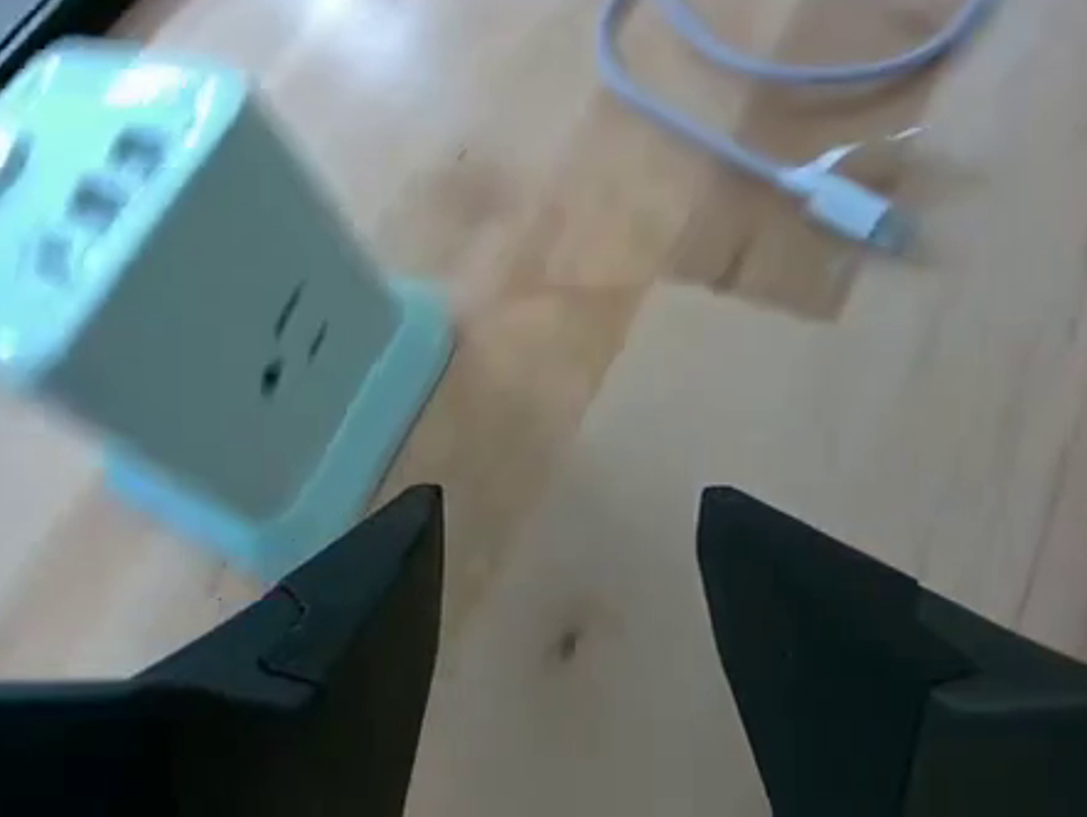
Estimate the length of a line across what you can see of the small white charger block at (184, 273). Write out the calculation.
Actual span ≈ 6.1 cm
Endpoints: (85, 419), (279, 135)
Span in the image = √((279 - 85)² + (419 - 135)²) = 344 px
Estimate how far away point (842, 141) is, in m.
0.201
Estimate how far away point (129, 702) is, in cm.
3.3
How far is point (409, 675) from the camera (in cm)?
8.3
